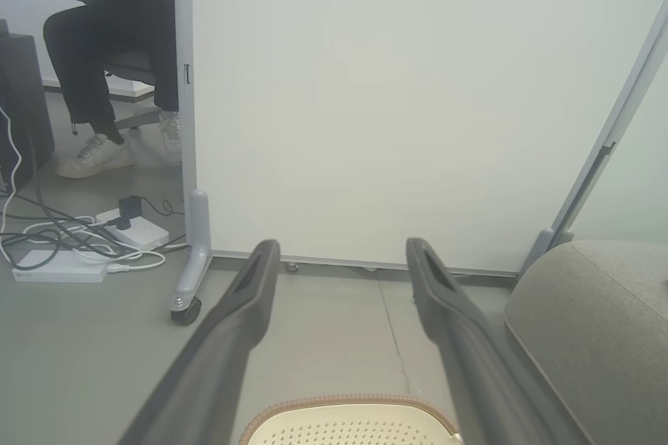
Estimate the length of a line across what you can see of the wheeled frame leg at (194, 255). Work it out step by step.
True size ≈ 27.6 cm
Edges: (182, 323), (206, 195)
Size in pixels = √((206 - 182)² + (323 - 195)²) = 130 px
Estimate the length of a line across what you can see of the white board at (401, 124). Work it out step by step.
True size ≈ 93.1 cm
Edges: (195, 124), (602, 124)
Size in pixels = 602 - 195 = 407 px
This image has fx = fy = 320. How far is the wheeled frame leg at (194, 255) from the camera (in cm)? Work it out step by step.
Depth = focal length × true size / size in pixels = 320 × 27.6 / 130 = 67.9 cm
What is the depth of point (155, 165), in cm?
135.3
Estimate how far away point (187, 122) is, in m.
0.626
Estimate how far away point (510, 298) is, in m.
0.686
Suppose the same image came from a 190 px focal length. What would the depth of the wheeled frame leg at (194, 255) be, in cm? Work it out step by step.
Depth = focal length × true size / size in pixels = 190 × 27.6 / 130 = 40.3 cm
